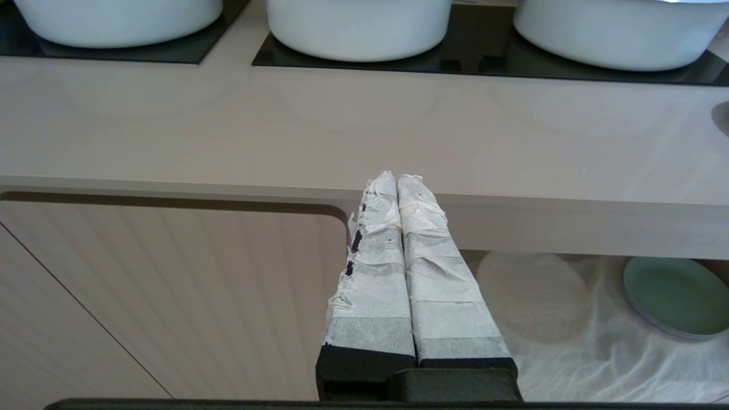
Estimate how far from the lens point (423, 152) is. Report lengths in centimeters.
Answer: 42
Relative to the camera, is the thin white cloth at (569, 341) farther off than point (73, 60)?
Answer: Yes
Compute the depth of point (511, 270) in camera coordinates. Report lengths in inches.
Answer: 32
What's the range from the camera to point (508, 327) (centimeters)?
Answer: 73
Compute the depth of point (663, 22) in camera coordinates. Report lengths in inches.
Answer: 21
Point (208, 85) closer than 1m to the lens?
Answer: Yes
